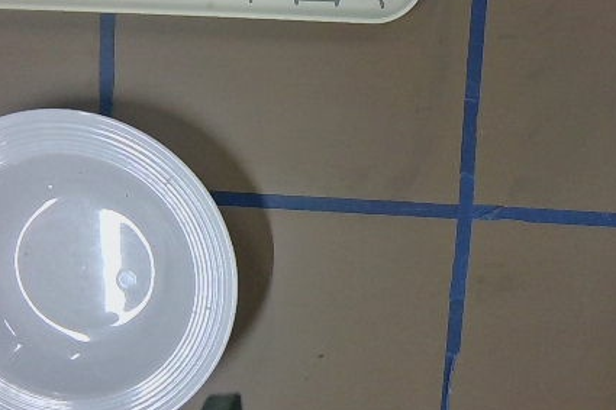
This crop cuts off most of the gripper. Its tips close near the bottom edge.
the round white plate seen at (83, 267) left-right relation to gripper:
left
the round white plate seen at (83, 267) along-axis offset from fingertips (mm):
298
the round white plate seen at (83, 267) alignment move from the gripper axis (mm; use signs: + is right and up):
[-226, -48]
